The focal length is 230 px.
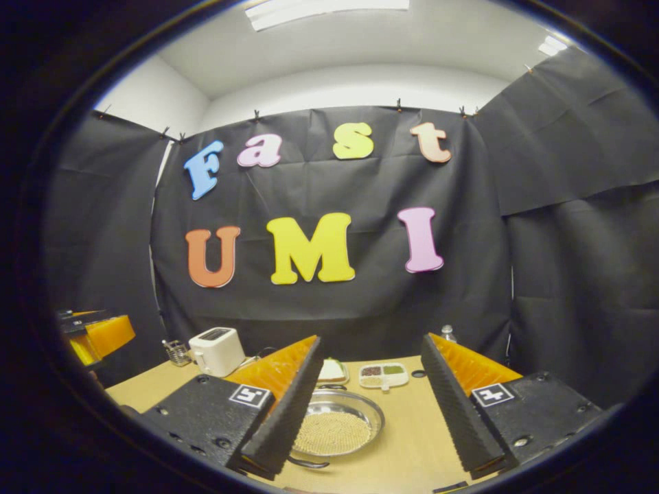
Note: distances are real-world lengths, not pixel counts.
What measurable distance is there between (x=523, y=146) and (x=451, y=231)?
1.968 feet

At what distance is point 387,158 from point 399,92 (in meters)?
0.794

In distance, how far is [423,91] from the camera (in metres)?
1.121

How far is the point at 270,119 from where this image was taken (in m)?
1.003

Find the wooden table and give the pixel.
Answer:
(409, 439)

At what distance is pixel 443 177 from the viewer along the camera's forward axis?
91.2 centimetres

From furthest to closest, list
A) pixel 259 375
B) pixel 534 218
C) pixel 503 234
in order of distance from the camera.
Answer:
pixel 503 234 > pixel 534 218 > pixel 259 375

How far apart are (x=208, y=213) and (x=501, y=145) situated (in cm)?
148.6

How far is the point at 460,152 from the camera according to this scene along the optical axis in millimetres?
909

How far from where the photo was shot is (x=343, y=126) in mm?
1047

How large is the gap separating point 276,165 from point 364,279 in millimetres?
743

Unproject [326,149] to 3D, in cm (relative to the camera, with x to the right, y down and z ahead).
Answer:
(-3.4, -55.7, 102.5)

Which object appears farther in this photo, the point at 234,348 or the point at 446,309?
the point at 446,309

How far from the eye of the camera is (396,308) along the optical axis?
0.862 meters

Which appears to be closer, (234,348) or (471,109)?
(234,348)

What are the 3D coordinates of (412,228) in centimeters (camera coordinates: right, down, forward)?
(35.4, -9.1, 89.9)

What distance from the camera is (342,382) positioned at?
0.587m

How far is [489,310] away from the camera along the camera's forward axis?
2.535 ft
